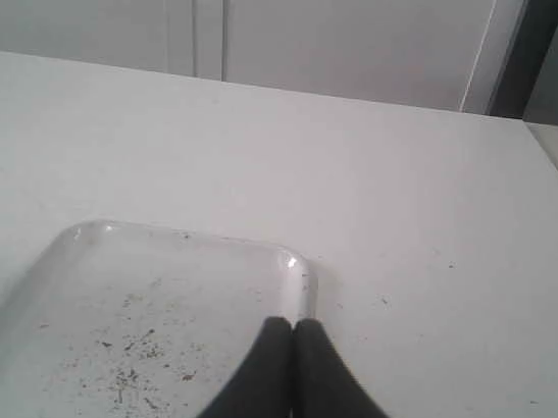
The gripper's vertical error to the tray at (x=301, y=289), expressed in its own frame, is 10.1 cm down.
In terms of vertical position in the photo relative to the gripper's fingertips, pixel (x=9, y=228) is further up.
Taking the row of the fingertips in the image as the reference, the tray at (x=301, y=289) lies above it.
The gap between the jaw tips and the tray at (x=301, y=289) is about 24.7 cm.
